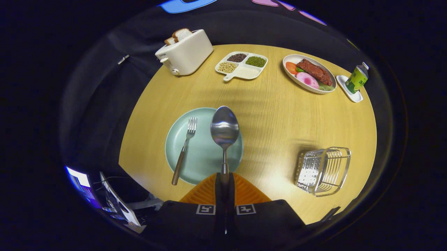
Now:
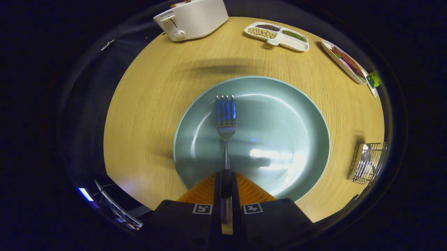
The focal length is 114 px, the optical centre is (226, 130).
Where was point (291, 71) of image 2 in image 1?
[236, 98]
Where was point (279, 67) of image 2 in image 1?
[228, 96]
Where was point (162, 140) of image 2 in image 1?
[162, 139]
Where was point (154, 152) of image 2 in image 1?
[156, 145]
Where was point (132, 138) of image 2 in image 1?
[145, 138]
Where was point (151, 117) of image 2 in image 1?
[158, 127]
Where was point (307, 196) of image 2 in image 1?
hidden
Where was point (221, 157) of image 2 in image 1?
[186, 148]
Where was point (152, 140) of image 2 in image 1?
[157, 139]
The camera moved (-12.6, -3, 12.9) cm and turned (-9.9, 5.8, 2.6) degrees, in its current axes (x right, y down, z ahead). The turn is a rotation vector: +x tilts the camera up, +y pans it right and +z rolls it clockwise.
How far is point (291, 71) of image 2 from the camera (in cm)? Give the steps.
Same point in image 1: (236, 98)
Lens distortion: too large to triangulate
Depth by eye ≈ 15.7 cm
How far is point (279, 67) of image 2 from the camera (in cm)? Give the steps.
Same point in image 1: (228, 96)
Lens distortion: too large to triangulate
Depth by eye ≈ 16.1 cm
